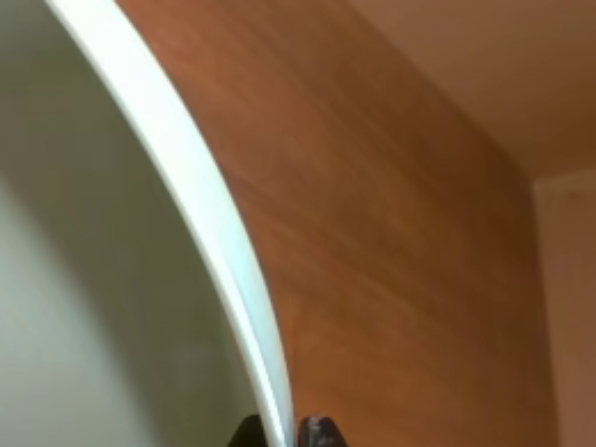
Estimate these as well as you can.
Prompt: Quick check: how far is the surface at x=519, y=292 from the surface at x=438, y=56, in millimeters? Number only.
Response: 286

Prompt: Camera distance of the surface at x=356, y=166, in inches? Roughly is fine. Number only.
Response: 24

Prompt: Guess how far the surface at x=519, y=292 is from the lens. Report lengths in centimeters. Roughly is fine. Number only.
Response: 83

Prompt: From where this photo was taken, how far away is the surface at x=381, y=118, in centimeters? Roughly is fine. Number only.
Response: 66

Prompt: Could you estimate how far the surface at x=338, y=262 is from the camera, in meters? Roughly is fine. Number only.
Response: 0.55

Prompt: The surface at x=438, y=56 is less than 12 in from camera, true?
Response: no

